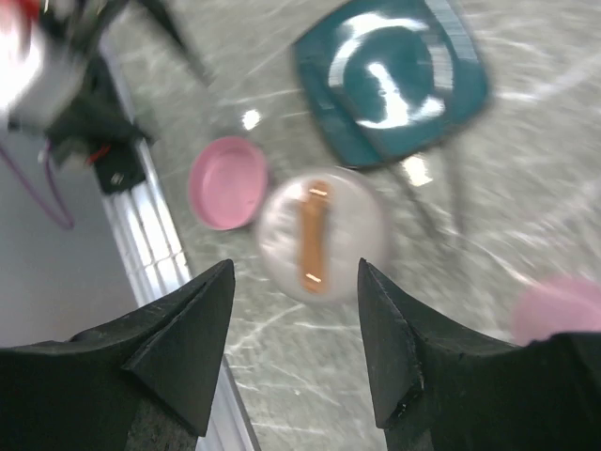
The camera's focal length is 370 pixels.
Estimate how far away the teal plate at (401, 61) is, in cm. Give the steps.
Physical span: about 18.1 cm
Opposite edges: (313, 113), (467, 32)
Apparent span = sqrt((467 - 313)^2 + (113 - 32)^2) = 174 px
Depth = focal length * physical span / apparent span = 370 * 18.1 / 174 = 38.5 cm
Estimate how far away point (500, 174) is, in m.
0.393
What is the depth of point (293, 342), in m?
0.447
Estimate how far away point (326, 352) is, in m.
0.437
